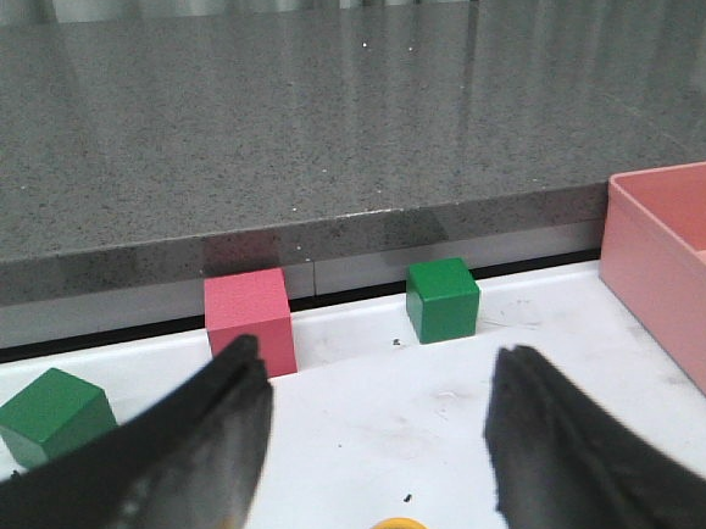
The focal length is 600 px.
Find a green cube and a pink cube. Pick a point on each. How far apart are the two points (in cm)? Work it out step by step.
Green cube: pixel (443, 290), depth ~ 47.2 cm
Pink cube: pixel (248, 302), depth ~ 44.1 cm
Offset in the image plane ~ 14.7 cm
Depth offset = 47.2 - 44.1 = 3.1 cm
Distance = sqrt(offset in the image plane**2 + depth offset**2) = sqrt(14.7**2 + 3.1**2) = 15.0 cm
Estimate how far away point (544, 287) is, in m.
0.552
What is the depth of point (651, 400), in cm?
44.5
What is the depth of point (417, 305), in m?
0.480
